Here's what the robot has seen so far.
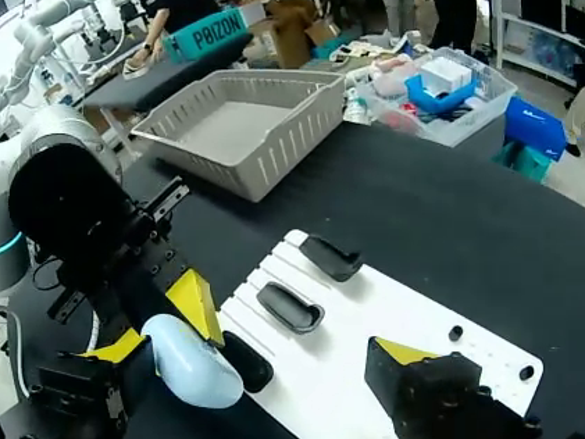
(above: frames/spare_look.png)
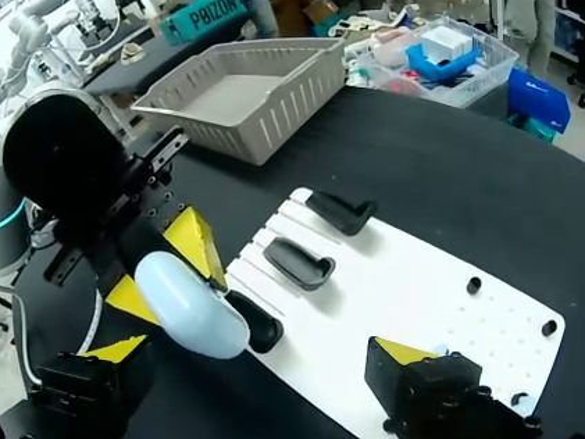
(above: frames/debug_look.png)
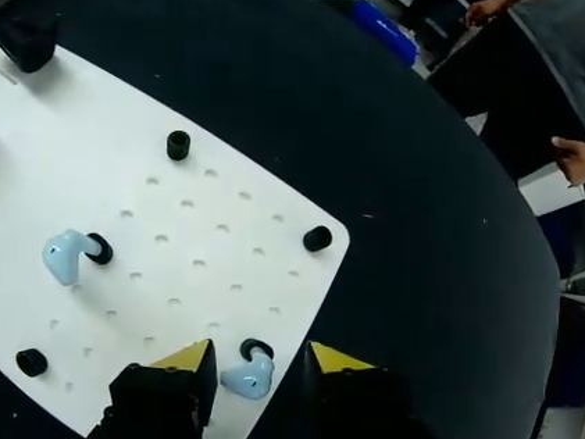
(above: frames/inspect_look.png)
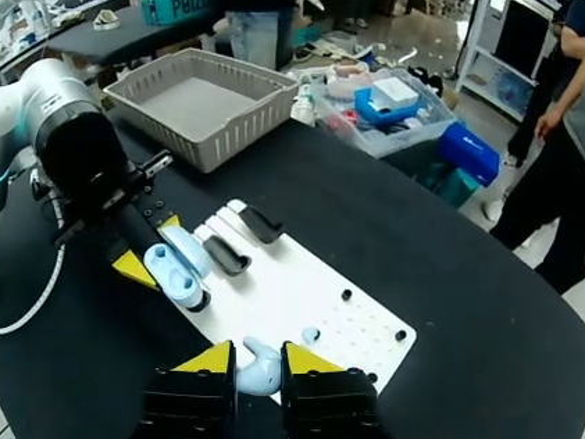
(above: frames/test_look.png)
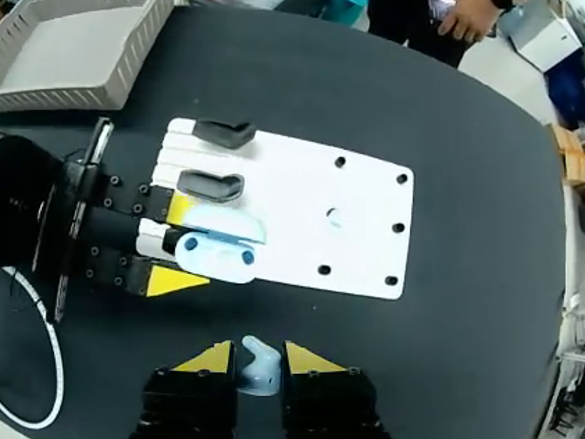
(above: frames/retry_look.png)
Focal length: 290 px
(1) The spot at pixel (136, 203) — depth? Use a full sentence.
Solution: The distance from the camera to the spot at pixel (136, 203) is 15.6 centimetres.
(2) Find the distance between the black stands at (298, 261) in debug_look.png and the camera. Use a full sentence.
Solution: The estimated depth of the black stands at (298, 261) in debug_look.png from the camera is 22.8 centimetres.
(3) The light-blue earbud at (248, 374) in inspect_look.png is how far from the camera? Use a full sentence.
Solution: The light-blue earbud at (248, 374) in inspect_look.png lies at roughly 8.9 centimetres from the camera.
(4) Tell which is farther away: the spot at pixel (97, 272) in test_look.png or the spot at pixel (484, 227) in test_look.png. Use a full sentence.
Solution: Between the spot at pixel (484, 227) in test_look.png and the spot at pixel (97, 272) in test_look.png, the one that lies farther from the camera is the spot at pixel (484, 227) in test_look.png.
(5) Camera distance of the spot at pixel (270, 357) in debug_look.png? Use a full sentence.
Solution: The spot at pixel (270, 357) in debug_look.png appears at a camera distance of 21.5 centimetres.
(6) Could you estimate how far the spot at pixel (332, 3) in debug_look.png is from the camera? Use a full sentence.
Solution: From where the picture was taken, the spot at pixel (332, 3) in debug_look.png is about 249.4 centimetres away.
